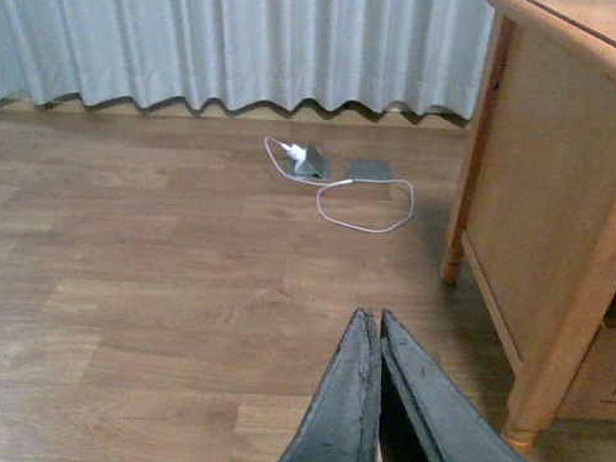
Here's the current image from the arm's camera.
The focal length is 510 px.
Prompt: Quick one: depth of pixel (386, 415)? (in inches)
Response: ~3.0 inches

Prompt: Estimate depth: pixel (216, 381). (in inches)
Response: ~30.6 inches

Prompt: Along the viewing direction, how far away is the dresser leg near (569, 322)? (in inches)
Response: ~19.5 inches

